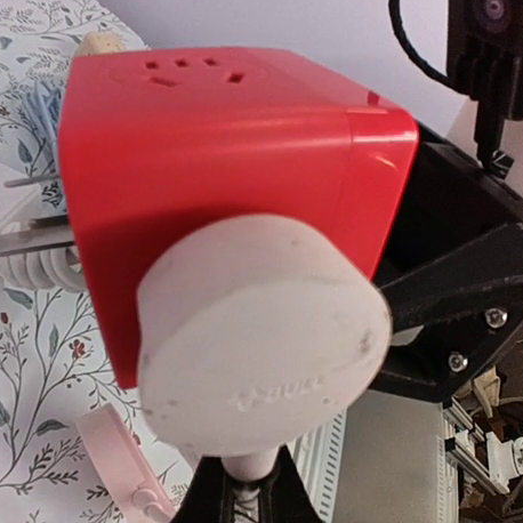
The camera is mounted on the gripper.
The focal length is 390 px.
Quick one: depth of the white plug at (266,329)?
0.045 m.
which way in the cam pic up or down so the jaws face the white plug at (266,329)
Up.
